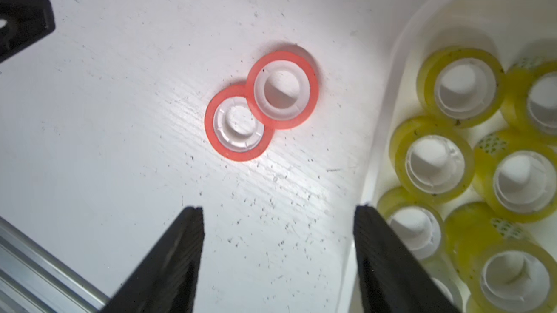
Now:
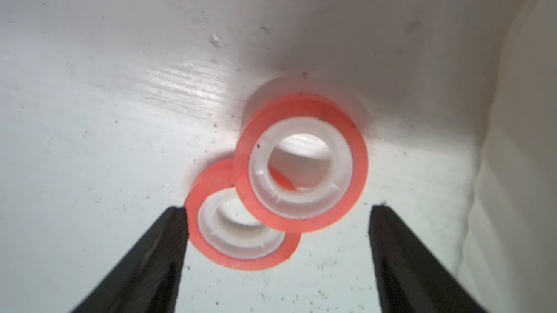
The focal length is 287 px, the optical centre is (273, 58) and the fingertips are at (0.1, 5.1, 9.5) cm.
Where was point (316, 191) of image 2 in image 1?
[287, 108]
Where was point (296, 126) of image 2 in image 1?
[284, 66]
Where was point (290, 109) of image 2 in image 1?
[283, 56]
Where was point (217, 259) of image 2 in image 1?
[216, 147]
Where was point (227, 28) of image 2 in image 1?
[264, 9]
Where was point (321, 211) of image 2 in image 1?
[288, 118]
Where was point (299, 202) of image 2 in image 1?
[277, 112]
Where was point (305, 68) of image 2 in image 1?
[297, 40]
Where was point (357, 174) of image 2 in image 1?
[311, 101]
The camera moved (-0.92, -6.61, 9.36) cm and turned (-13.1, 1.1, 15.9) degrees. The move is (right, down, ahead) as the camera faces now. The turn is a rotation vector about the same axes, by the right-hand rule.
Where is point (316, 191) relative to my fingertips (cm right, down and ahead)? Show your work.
In image 1: (287, 108)
Lens distortion: small
With the camera's turn undone = (287, 108) rotated by (13.1, -1.1, -15.9) degrees = (285, 38)
Parallax in y = 38 - 191 = -153 px
Pixels from centre = 38 - 58 = -20 px
Depth = (focal length · move down - pixels from centre · move ahead) / parallax = (287 · (-6.61) - (-20) · 9.36) / (-153) = (-1897.07 - (-187.2)) / (-153) = -1709.87 / (-153) = 11.2 cm
Right of the camera ≈ 1.7 cm
Down from the camera ≈ 4.8 cm
From the fingertips = (right, down, depth) - fingertips = (1.7, 4.8, 11.2) - (0.1, 5.1, 9.5) = (1.6, -0.3, 1.7) cm
Between the fingers? no
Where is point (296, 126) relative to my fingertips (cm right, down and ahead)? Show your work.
In image 1: (284, 66)
Lens distortion: small
With the camera's turn undone = (284, 66) rotated by (13.1, -1.1, -15.9) degrees = (271, -2)
Parallax in y = -2 - 126 = -128 px
Pixels from centre = -2 - 58 = -60 px
Depth = (focal length · move down - pixels from centre · move ahead) / parallax = (287 · (-6.61) - (-60) · 9.36) / (-128) = (-1897.07 - (-561.6)) / (-128) = -1335.47 / (-128) = 10.4 cm
Right of the camera ≈ 0.9 cm
Down from the camera ≈ 2.3 cm
From the fingertips = (right, down, depth) - fingertips = (0.9, 2.3, 10.4) - (0.1, 5.1, 9.5) = (0.8, -2.8, 0.9) cm
Between the fingers? no
